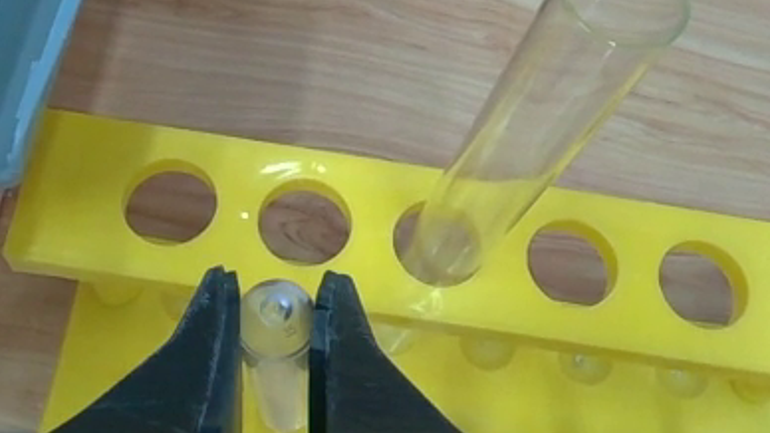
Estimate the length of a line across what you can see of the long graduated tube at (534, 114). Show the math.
True size ~ 1.8 cm
Edge pixels: (496, 81), (578, 151)
Size in the image = sqrt((578 - 496)**2 + (151 - 81)**2) = 108 px
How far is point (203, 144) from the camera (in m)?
0.206
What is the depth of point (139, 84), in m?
0.314
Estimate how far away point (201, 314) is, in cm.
11.6
